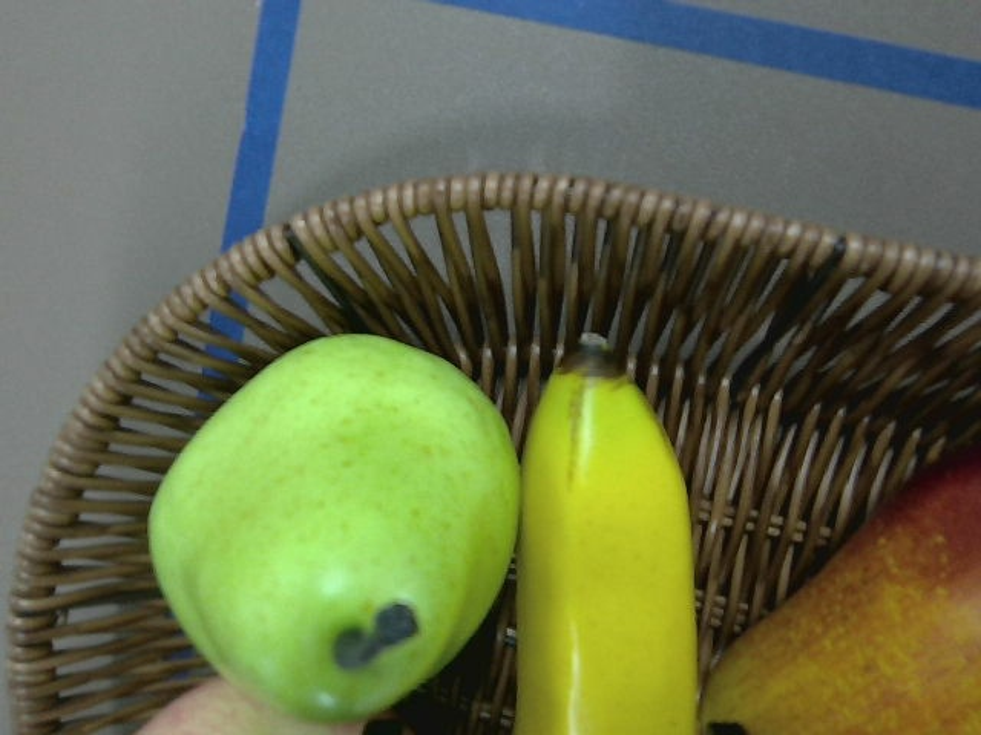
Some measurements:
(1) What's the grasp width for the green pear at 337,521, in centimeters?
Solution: 7.1 centimeters, roughly.
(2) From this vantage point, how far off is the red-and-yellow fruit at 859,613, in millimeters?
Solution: About 131 millimeters.
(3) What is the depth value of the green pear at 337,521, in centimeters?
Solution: Somewhere near 11.8 centimeters.
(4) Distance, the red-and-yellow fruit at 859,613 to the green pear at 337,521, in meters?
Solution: Approximately 0.097 meters.
